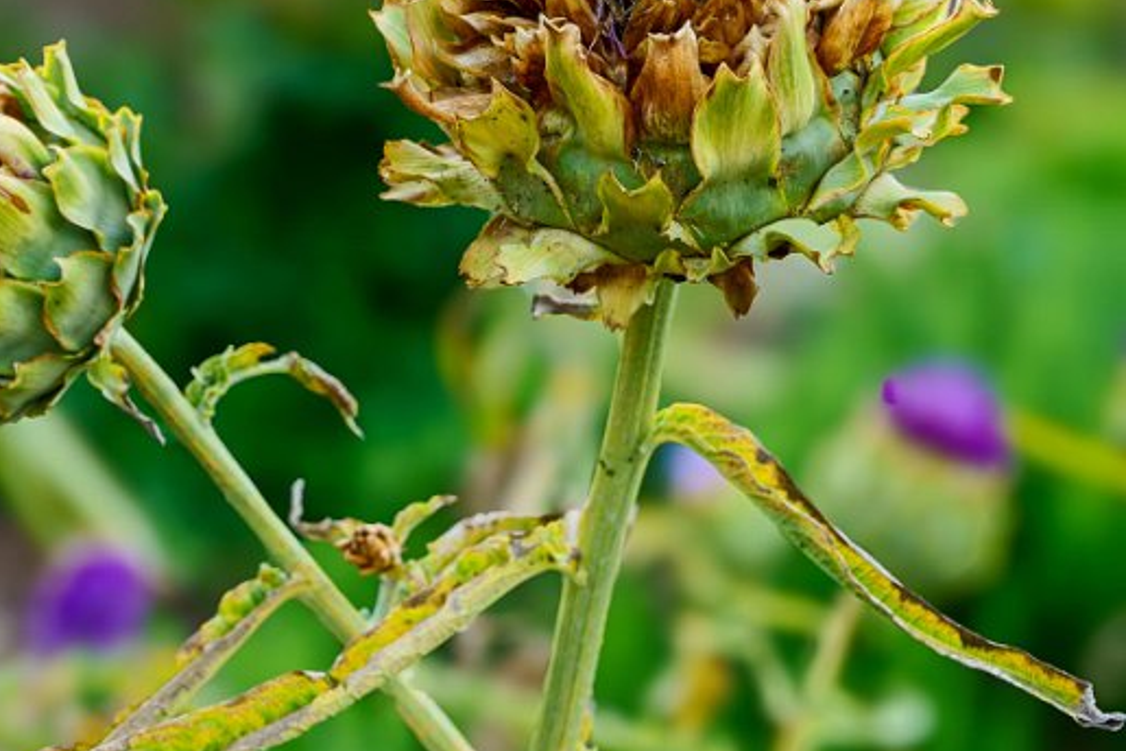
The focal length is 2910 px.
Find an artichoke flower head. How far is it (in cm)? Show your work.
Pixel: (675, 53)
Endpoints: (391, 84), (993, 9)
Size in the image = sqrt((993 - 391)**2 + (84 - 9)**2) = 607 px
Physical size ~ 11.3 cm
Distance = focal length * physical size / size in the image = 2910 * 11.3 / 607 = 54.2 cm
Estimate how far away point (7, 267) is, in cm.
55.4
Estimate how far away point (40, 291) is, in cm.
55.1
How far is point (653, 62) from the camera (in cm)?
53.2
